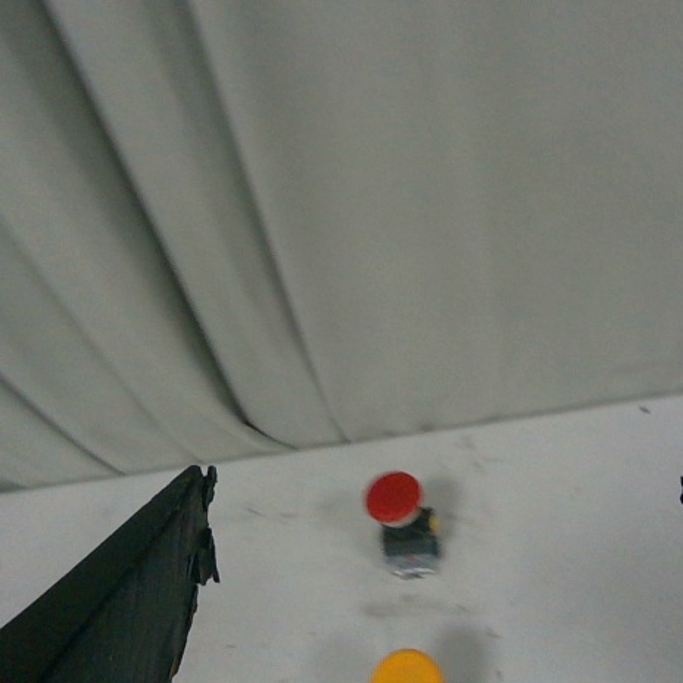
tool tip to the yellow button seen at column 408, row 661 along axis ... 9.5 cm
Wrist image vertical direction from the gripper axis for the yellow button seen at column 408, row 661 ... Down
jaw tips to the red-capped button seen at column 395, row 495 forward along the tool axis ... 19.5 cm
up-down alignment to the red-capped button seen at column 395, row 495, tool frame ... Down: 20.2 cm
